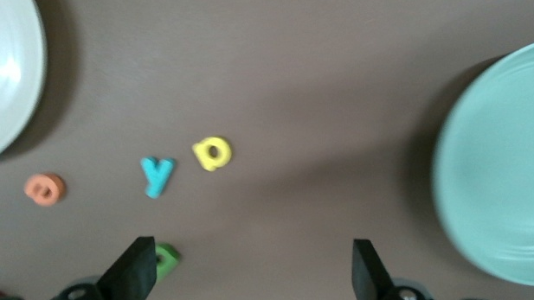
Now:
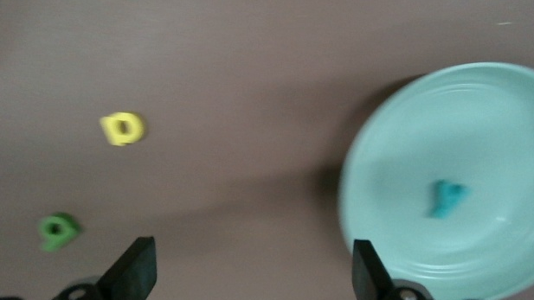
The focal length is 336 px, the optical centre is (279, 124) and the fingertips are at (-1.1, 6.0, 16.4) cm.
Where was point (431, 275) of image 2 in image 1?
[529, 256]
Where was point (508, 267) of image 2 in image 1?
out of view
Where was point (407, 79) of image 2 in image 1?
[482, 64]
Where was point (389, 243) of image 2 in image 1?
[483, 229]
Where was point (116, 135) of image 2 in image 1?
[209, 160]
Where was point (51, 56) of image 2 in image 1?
[138, 95]
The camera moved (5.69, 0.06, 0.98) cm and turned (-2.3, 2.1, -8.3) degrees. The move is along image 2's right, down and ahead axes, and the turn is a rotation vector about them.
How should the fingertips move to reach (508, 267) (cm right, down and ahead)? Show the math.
Match in image 1: out of view, so can't triangulate
Depth ≈ 28.1 cm
Right of the camera ≈ 19.4 cm
Down from the camera ≈ 12.1 cm
Offset = (right, down, depth) - fingertips = (19.4, 12.1, 28.1) - (-1.1, 6.0, 16.4) = (20.5, 6.1, 11.7) cm
Is that point where the fingertips would close? no
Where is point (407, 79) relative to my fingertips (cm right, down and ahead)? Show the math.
Match in image 1: (482, 64)
Lens distortion: small
Without the rotation = (482, 64) rotated by (2.3, -2.1, 8.3) degrees = (474, 80)
Disparity in x = 474 - 407 = 67 px
Pixels from centre = 474 - 279 = 195 px
Depth = (focal length * move right - pixels from centre * move ahead) / disparity = (336 * 5.69 - 195 * 0.98) / 67 = (1911.84 - 191.1) / 67 = 1720.74 / 67 = 25.7 cm
Right of the camera = (x - centre x) * depth / focal length = (407 - 279) * 25.7 / 336 = 9.8 cm
Down from the camera = (y - centre y) * depth / focal length = (79 - 124) * 25.7 / 336 = -3.4 cm
Offset = (right, down, depth) - fingertips = (9.8, -3.4, 25.7) - (-1.1, 6.0, 16.4) = (10.9, -9.4, 9.3) cm
Is that point where the fingertips would close? no
